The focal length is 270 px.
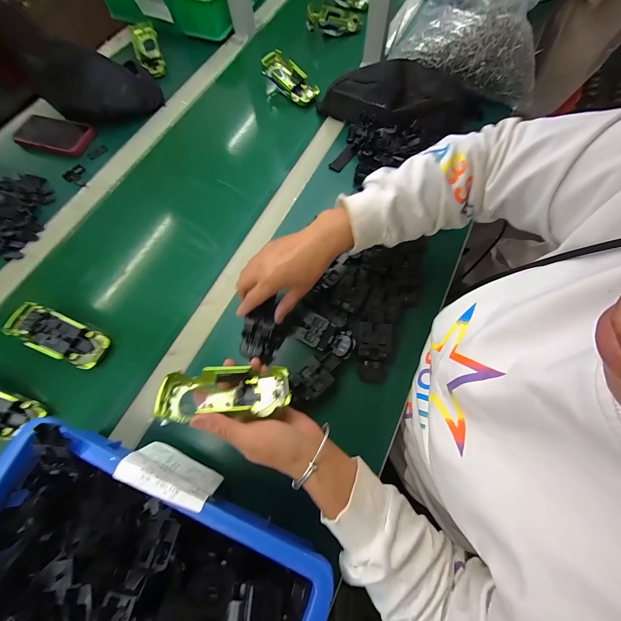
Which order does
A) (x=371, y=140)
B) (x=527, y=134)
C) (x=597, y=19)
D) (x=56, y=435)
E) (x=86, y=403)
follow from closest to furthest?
(x=527, y=134) → (x=56, y=435) → (x=86, y=403) → (x=371, y=140) → (x=597, y=19)

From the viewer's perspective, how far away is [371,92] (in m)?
0.486

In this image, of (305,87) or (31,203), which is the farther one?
(305,87)

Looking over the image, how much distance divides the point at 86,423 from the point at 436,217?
0.544 meters

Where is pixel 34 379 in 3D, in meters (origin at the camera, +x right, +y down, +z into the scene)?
(-0.415, 0.104, 0.399)

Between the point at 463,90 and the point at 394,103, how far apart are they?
163 millimetres

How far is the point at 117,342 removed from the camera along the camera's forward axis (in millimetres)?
426

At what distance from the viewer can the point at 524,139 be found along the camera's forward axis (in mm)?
250

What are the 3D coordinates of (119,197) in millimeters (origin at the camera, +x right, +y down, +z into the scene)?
(-355, -211, 493)

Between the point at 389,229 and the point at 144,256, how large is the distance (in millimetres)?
406

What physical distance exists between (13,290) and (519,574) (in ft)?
2.350

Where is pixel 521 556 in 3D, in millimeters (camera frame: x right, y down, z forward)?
(125, 145, 156)

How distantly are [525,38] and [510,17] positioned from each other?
0.044m

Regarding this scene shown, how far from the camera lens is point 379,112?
491mm

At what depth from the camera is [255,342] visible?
1.195 feet

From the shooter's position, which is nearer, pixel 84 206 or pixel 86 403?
pixel 86 403

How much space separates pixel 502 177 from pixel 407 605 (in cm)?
40.4

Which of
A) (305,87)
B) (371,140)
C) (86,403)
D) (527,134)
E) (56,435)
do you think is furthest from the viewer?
(305,87)

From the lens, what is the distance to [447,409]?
245 mm

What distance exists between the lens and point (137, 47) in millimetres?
630

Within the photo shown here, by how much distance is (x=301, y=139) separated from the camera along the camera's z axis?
0.644 m

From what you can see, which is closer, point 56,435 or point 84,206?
point 56,435

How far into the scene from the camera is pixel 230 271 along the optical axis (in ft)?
1.438
